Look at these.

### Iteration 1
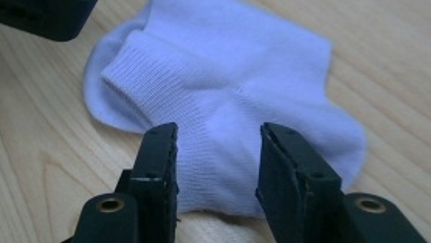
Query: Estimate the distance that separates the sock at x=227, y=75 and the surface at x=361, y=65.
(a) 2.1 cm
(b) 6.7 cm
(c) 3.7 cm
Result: b
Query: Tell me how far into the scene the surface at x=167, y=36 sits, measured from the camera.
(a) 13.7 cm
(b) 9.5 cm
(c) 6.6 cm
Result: a
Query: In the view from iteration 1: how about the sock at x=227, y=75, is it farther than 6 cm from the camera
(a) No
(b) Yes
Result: b

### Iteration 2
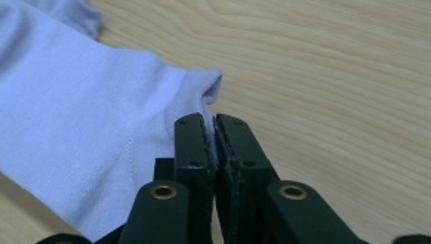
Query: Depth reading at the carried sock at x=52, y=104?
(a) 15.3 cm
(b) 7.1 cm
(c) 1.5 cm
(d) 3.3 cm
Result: a
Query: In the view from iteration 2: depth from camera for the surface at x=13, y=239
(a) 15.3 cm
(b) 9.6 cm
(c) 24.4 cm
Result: a
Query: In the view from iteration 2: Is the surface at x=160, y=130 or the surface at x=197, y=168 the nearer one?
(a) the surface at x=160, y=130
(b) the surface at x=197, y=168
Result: b
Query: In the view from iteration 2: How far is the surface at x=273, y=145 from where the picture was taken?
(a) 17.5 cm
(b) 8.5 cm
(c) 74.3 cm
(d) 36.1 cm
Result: a
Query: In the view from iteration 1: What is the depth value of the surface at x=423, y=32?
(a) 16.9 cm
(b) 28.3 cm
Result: a
